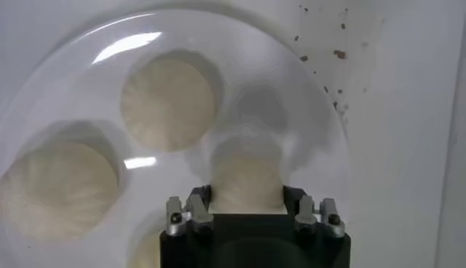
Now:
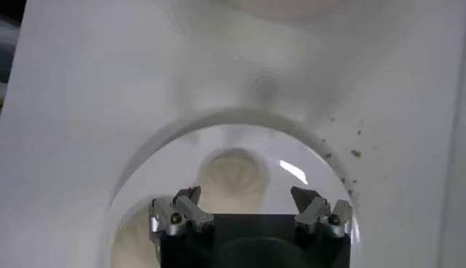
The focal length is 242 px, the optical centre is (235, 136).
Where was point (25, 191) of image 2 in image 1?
out of view
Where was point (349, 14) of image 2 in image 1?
out of view
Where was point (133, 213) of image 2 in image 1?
[38, 148]
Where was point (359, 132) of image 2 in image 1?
[343, 27]
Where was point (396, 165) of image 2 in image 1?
[393, 69]
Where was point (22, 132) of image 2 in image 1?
out of view
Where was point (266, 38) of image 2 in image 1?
out of view
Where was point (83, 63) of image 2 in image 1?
out of view
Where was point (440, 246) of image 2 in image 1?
[447, 165]
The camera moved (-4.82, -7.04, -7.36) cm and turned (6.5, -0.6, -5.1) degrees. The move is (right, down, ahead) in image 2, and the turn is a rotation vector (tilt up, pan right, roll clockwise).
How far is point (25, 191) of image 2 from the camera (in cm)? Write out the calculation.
Same point in image 1: out of view, so can't triangulate
Depth by eye ≈ 27.5 cm
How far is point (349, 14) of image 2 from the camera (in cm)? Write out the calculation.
Same point in image 1: out of view, so can't triangulate
Depth by eye ≈ 34.4 cm
